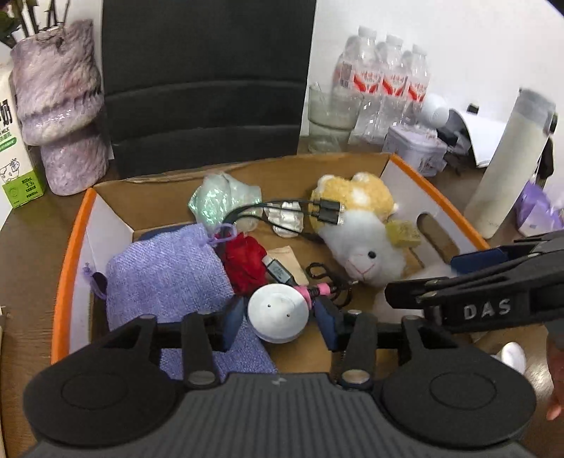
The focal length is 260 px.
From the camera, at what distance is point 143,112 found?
257mm

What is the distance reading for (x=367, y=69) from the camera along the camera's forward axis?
36.1 cm

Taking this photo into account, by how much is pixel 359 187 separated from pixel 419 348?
200 mm

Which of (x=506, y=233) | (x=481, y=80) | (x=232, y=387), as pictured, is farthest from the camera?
(x=481, y=80)

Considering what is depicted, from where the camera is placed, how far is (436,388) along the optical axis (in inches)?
1.78

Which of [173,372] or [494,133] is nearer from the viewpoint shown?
[173,372]

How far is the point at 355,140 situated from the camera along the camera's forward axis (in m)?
0.46

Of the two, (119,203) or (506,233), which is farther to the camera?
(506,233)

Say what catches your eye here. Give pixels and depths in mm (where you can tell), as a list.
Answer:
- cardboard box (72,253): 136 mm
- white round disc (278,313): 162 mm
- pink cable plug (316,290)
- black cables (282,208)
- purple pouch (165,271): 164 mm
- plush toy (363,247): 205 mm

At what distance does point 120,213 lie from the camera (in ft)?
0.71

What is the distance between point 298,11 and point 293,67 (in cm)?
7.5

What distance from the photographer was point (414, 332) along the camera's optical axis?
0.259 feet

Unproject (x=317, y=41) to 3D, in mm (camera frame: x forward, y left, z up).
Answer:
(341, -60, 317)

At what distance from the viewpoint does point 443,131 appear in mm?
503

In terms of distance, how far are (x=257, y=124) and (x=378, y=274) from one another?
23.7cm

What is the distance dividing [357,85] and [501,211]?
0.30 metres

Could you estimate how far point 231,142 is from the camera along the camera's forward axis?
12.70 inches

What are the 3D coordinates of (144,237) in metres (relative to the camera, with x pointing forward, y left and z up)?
(0.210, 0.119, -0.002)
